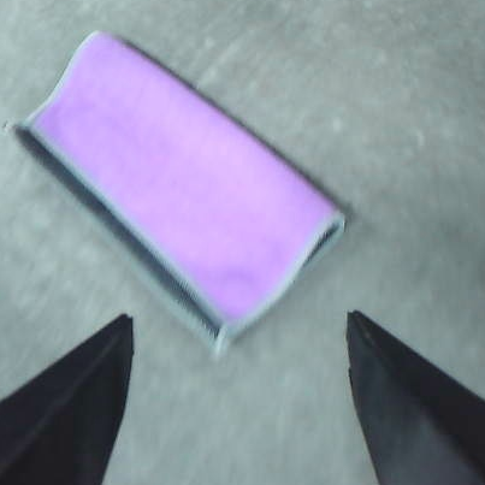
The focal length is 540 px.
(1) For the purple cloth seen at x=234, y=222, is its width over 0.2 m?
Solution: No
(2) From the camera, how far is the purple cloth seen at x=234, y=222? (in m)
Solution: 0.355
